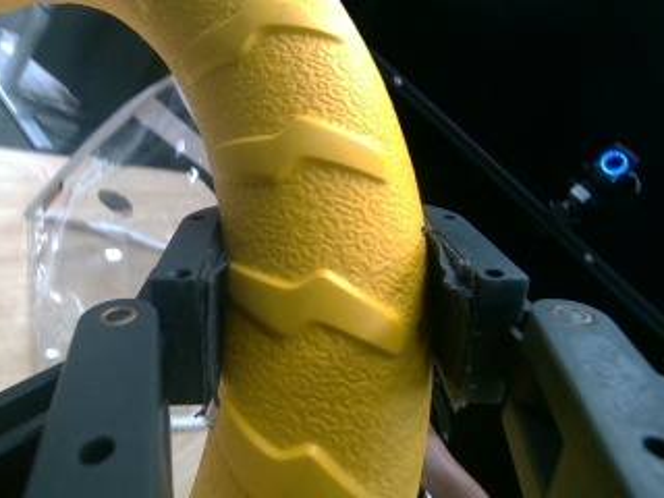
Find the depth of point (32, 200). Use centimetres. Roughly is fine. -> Approx. 45 centimetres.
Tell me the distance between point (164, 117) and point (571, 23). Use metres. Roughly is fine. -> Approx. 1.19 metres.
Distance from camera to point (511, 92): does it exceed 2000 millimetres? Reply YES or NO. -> NO.
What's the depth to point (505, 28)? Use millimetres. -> Approx. 1260 millimetres.
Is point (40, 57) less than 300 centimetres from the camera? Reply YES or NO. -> YES.
